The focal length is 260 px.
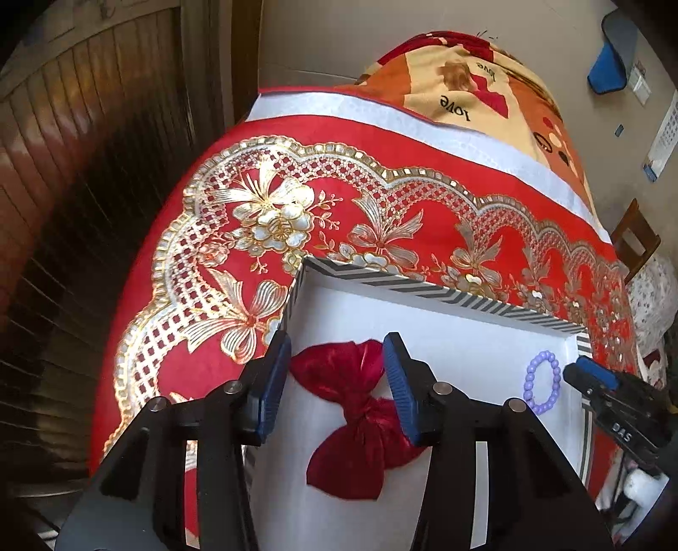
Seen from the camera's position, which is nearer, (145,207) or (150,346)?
(150,346)

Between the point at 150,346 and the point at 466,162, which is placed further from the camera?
the point at 466,162

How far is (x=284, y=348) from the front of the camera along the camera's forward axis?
107 mm

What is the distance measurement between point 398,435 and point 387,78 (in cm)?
45.4

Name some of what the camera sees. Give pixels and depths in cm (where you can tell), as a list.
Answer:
- wooden slatted door (85,148)
- dark red velvet bow (360,424): 13.7 cm
- patterned blanket (466,85): 29.3 cm
- bracelet (543,382)
- wooden chair (636,242)

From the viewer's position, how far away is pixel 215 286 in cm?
19.1

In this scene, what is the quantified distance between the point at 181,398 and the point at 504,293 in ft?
1.026

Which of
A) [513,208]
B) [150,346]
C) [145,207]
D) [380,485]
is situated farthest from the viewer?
[145,207]

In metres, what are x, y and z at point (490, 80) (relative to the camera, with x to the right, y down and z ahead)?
(0.303, -0.387, 0.334)

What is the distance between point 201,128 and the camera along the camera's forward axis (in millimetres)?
406

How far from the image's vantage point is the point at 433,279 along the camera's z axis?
0.231 m

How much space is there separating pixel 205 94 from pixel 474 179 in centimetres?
49.3

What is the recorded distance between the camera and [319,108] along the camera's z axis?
0.826 ft

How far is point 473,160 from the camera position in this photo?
268 millimetres

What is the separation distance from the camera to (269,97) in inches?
10.37

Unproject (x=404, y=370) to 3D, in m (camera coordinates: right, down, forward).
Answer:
(0.025, 0.034, 0.090)

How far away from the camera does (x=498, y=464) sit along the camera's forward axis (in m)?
0.051

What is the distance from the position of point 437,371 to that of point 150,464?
193 millimetres
